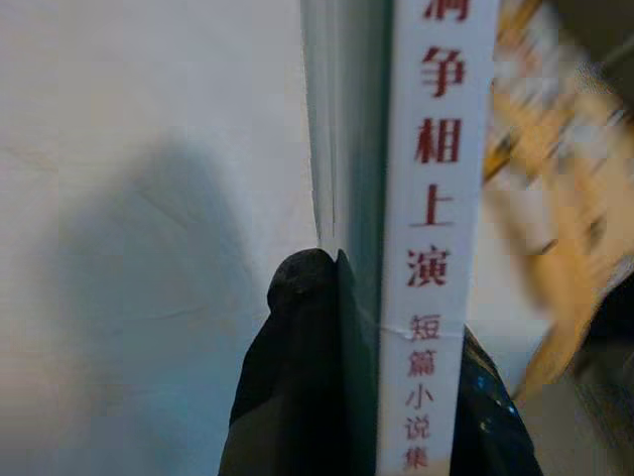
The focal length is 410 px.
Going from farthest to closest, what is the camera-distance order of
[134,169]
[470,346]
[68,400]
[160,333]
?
[134,169], [160,333], [68,400], [470,346]

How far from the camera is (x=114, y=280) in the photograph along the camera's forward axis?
0.23 metres

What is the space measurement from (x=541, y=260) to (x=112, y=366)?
0.44 meters

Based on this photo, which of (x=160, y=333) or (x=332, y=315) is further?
(x=160, y=333)

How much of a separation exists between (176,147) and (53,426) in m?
0.18

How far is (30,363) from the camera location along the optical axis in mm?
192

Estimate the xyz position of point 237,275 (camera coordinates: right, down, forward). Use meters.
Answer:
(-0.053, 0.025, 0.273)

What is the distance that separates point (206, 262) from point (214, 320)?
3.8 centimetres

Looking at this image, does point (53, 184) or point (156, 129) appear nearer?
point (53, 184)

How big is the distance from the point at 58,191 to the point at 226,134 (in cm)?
12.9

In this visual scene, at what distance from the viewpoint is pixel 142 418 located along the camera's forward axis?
206 millimetres

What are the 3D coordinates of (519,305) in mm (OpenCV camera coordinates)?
(218, 72, 438)

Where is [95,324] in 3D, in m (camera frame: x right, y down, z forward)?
(-0.115, 0.045, 0.214)

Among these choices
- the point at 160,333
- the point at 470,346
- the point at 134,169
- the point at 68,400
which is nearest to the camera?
the point at 470,346

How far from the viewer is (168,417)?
213mm

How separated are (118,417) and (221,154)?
189 millimetres

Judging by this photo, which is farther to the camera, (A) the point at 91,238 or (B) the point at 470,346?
(A) the point at 91,238

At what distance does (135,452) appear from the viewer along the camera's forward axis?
199mm

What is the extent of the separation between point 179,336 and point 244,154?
0.15m

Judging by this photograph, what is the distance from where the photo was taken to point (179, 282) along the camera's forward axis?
0.25 metres

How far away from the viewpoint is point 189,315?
24.3cm

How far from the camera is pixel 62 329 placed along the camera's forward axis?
20.5 cm

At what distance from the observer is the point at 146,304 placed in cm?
23.3
